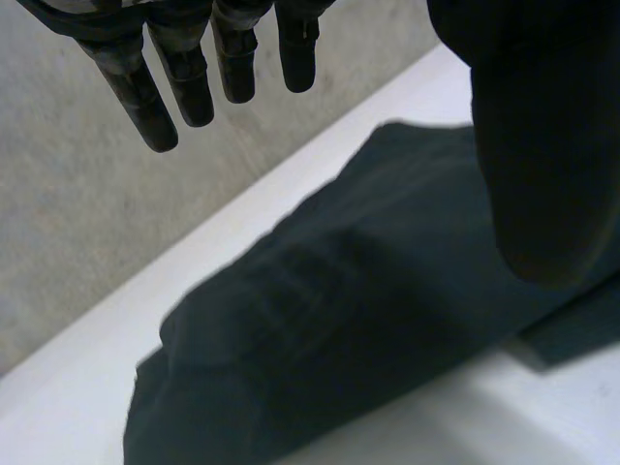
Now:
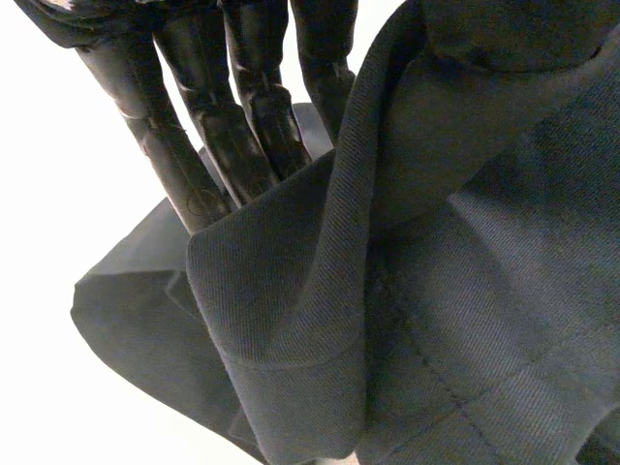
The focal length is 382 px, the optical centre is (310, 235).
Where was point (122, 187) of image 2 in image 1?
[148, 314]
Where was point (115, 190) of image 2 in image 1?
[142, 318]
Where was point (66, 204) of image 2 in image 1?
[97, 343]
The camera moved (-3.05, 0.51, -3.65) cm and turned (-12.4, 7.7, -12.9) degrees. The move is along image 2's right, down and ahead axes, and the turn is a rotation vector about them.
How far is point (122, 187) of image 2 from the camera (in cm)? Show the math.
Match in image 1: (148, 314)
Lens distortion: small
Corrected for the turn = (148, 314) rotated by (12.4, -7.7, 12.9) degrees = (81, 187)
Disparity in x = 81 - 122 = -41 px
Pixels from centre = 81 - 310 = -229 px
Depth = (focal length * move right - pixels from centre * move ahead) / disparity = (382 * (-3.05) - (-229) * (-3.65)) / (-41) = (-1165.1 - 835.85) / (-41) = -2000.95 / (-41) = 48.8 cm
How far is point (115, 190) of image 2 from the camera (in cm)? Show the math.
Match in image 1: (142, 318)
Lens distortion: small
Corrected for the turn = (142, 318) rotated by (12.4, -7.7, 12.9) degrees = (73, 190)
Disparity in x = 73 - 115 = -42 px
Pixels from centre = 73 - 310 = -237 px
Depth = (focal length * move right - pixels from centre * move ahead) / disparity = (382 * (-3.05) - (-237) * (-3.65)) / (-42) = (-1165.1 - 865.05) / (-42) = -2030.15 / (-42) = 48.3 cm
